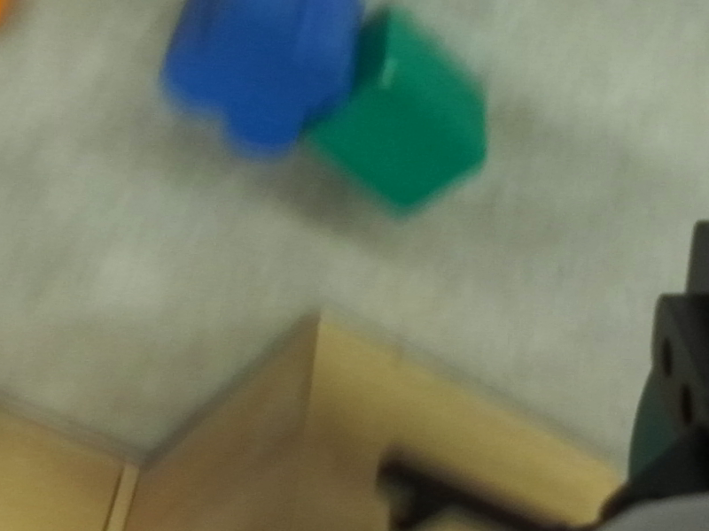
Which side of the green block located at (406, 133), left or right in the camera view, faces away from the blue block located at (258, 69)? Format: JSON
=> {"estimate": "right"}
If this image had been mistakenly mirrored left-to-right, on which side of the blue block located at (258, 69) would the green block located at (406, 133) appear, left or right? Format: JSON
=> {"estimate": "left"}
